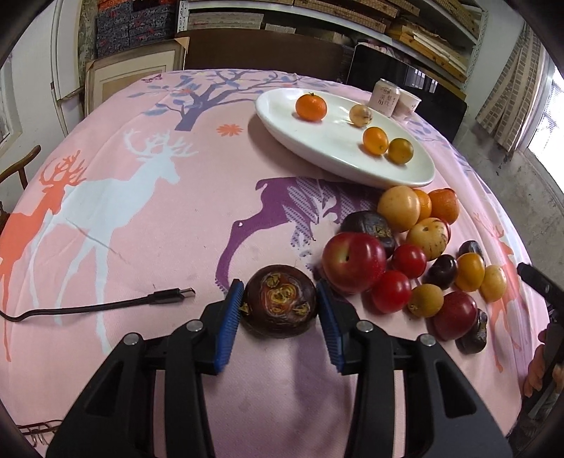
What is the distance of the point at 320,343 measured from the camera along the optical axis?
11.6cm

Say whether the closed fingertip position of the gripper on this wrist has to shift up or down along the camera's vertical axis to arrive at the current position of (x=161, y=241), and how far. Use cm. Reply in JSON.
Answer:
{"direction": "up", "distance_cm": 2.8}

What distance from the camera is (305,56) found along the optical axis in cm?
86.2

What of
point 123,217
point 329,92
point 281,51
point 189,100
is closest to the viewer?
point 123,217

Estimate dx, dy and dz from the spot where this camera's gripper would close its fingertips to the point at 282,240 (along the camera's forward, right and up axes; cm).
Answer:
(2.8, 0.3, 2.9)

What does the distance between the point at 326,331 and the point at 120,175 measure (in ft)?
0.701

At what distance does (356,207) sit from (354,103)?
0.257 meters

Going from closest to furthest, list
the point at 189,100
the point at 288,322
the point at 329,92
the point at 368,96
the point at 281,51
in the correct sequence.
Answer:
1. the point at 288,322
2. the point at 189,100
3. the point at 329,92
4. the point at 368,96
5. the point at 281,51

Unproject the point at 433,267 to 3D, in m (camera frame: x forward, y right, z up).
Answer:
(0.148, 0.132, -0.030)

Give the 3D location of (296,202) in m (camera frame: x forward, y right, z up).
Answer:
(0.185, 0.015, 0.026)

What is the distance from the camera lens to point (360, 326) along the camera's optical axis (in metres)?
0.077

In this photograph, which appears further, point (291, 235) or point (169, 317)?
point (291, 235)

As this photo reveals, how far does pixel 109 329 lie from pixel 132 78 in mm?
1274

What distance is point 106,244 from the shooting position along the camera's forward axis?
0.123 m

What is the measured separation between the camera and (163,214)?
5.97 inches

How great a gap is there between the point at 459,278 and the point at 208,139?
0.304 meters

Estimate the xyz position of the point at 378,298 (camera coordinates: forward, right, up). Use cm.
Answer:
(12.4, 6.4, -4.3)

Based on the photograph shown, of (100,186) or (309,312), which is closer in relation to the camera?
(309,312)

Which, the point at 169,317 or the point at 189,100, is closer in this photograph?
the point at 169,317

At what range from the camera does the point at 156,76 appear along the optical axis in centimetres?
40.2

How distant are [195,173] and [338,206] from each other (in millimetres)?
137

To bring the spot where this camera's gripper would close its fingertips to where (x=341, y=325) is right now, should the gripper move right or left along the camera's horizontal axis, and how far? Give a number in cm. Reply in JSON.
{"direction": "right", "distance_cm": 2.6}

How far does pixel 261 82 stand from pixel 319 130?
0.843 feet

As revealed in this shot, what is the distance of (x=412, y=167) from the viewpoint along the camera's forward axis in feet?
0.824

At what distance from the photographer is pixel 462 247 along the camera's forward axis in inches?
6.95

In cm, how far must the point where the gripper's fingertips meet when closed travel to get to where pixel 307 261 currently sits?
3.2

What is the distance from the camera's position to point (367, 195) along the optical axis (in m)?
0.211
